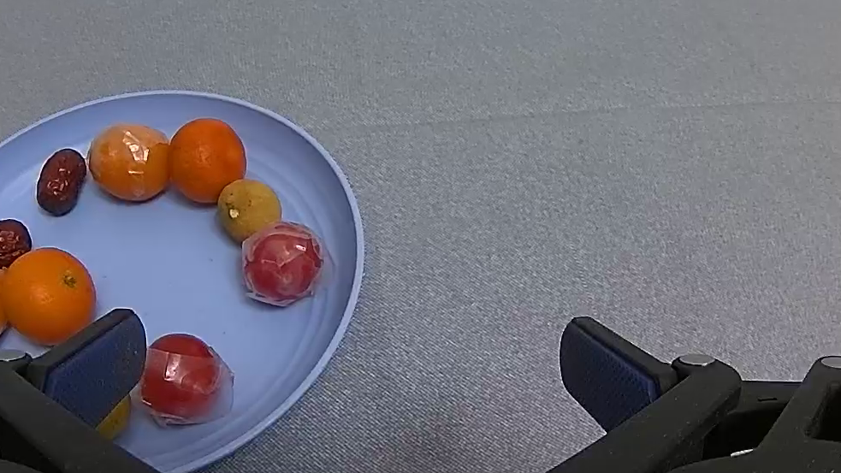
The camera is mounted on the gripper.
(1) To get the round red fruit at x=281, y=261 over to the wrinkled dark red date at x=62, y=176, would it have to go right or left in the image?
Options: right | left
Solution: left
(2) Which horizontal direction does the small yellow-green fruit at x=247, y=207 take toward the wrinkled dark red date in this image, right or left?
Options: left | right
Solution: left
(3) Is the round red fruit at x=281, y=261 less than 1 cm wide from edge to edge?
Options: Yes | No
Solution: No
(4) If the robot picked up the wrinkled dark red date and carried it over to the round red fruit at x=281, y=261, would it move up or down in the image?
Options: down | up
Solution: down
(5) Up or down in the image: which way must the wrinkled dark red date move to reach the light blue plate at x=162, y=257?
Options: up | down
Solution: down
